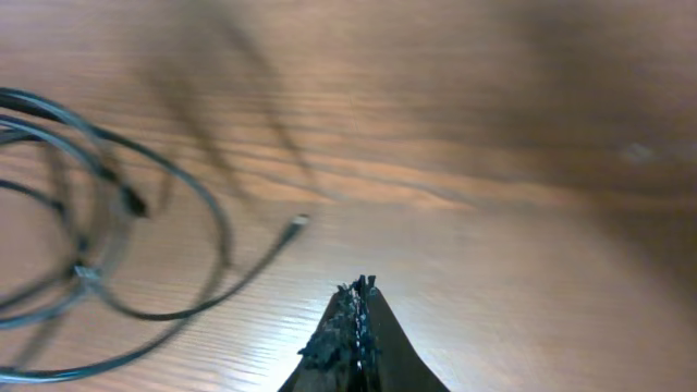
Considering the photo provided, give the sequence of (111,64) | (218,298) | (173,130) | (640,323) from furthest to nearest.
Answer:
(111,64)
(173,130)
(218,298)
(640,323)

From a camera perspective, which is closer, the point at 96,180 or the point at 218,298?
the point at 218,298

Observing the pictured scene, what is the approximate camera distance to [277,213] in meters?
0.286

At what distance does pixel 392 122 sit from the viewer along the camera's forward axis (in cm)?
27.9

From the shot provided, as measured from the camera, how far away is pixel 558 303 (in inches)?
9.39

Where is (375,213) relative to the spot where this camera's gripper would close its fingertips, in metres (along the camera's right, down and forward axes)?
(0.023, -0.020, 0.176)

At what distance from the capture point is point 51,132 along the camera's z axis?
1.122 ft

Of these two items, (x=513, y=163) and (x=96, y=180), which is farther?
(x=96, y=180)

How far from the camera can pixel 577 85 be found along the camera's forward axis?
0.256 m

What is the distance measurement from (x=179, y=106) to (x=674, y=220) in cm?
39.1

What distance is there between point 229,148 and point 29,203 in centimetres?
21.1

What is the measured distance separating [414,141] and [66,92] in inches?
13.44

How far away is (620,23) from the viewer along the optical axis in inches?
10.11

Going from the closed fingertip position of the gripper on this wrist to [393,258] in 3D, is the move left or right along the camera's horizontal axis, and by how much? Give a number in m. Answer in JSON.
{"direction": "right", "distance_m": 0.036}

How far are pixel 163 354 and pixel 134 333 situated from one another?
0.108 ft

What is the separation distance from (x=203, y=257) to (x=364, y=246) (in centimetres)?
13.5

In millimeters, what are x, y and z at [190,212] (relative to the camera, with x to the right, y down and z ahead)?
(-133, 16, 301)

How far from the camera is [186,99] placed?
0.318m

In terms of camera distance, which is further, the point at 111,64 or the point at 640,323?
the point at 111,64

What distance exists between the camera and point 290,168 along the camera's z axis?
0.949ft

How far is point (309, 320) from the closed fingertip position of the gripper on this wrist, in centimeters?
18.6

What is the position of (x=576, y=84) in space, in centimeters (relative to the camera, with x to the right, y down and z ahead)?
(17.0, -8.1, 25.6)

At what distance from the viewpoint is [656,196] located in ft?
0.776

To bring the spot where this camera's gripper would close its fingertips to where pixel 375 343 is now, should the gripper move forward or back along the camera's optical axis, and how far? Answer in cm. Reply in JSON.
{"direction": "back", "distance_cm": 2.4}

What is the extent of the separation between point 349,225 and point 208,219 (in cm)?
12.0

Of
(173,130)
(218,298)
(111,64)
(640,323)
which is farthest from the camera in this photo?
(111,64)

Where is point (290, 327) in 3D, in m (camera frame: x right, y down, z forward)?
(-0.042, 0.102, 0.271)
